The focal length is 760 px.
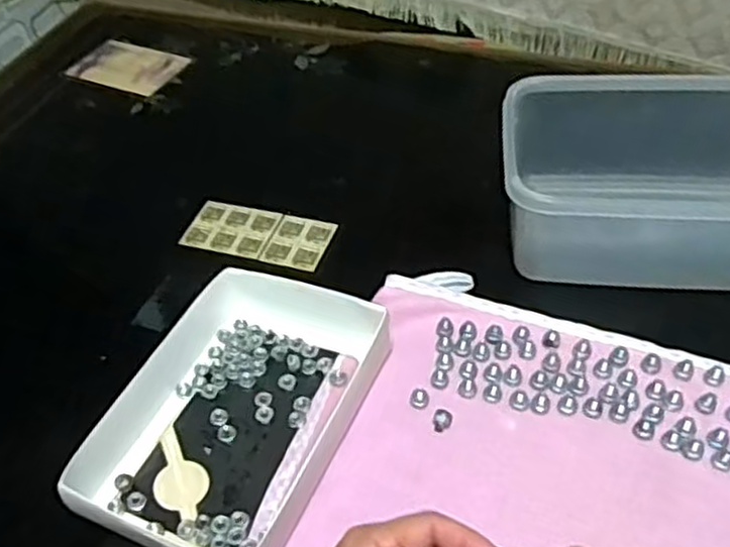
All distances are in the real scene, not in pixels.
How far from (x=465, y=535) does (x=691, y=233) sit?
1.111ft

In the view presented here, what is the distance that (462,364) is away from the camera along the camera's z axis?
0.53m

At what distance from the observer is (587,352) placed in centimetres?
53.0

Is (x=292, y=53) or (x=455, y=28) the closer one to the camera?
(x=292, y=53)

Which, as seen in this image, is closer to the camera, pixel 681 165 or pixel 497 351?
pixel 497 351

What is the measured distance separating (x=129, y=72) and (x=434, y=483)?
59.0 cm

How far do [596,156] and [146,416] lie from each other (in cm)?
42.5

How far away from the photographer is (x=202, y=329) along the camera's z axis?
54.3 cm

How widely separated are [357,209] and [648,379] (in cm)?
27.6

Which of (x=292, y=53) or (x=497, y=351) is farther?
(x=292, y=53)

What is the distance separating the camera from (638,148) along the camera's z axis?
657 mm

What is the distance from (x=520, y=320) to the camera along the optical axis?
0.55m

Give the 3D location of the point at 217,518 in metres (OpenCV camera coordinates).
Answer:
(-0.091, 0.152, 0.449)

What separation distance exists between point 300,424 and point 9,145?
46.0 centimetres

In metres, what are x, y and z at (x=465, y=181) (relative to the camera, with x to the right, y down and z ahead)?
(0.085, -0.077, 0.672)

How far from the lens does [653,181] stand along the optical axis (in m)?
0.67

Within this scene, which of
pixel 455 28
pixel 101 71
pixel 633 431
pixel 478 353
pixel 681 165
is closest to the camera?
pixel 633 431

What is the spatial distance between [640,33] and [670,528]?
3.139ft

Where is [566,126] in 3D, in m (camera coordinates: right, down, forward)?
(0.162, -0.117, 0.646)

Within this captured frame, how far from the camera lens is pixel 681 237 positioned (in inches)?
23.71

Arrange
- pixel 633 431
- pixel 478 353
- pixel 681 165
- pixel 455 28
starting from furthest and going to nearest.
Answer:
pixel 455 28 > pixel 681 165 > pixel 478 353 > pixel 633 431

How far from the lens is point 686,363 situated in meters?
0.52

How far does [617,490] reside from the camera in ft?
1.50
